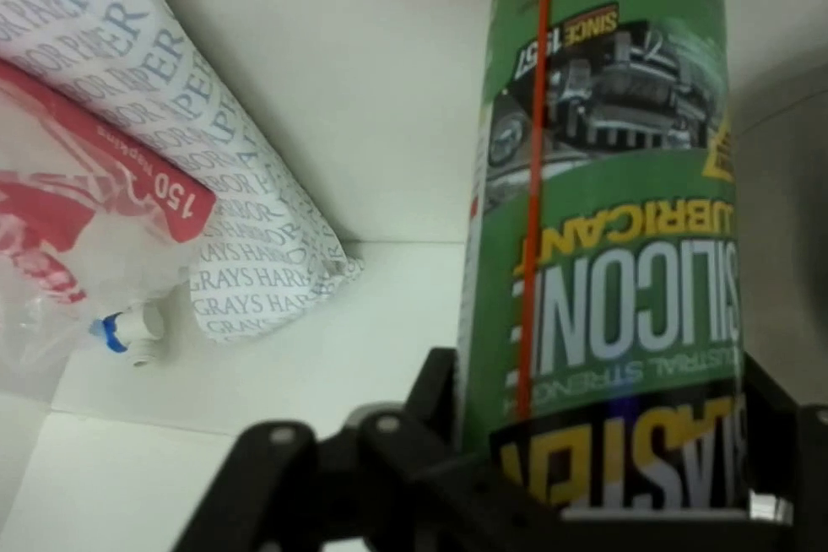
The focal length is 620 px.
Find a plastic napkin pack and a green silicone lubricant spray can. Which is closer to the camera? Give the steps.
Plastic napkin pack: at (28, 194), depth ~ 22.6 cm
Green silicone lubricant spray can: at (626, 202), depth ~ 12.4 cm
Compare the depths: 12.4 < 22.6
Closer to the camera: green silicone lubricant spray can
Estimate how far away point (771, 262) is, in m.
0.223
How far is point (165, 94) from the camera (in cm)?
24.1
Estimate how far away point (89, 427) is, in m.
0.478
